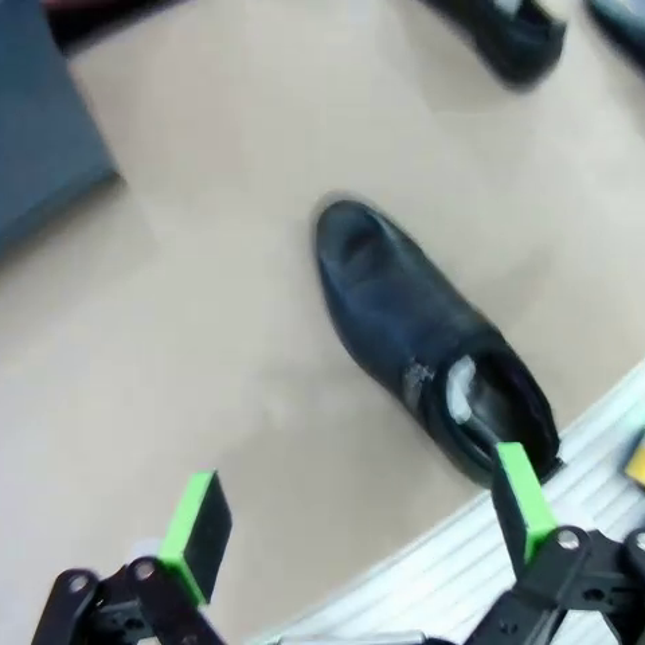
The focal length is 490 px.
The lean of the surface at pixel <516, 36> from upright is 19 degrees.
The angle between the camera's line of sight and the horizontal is 80 degrees.
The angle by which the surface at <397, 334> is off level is 45 degrees.
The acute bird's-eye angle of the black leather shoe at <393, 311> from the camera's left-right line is 54 degrees.
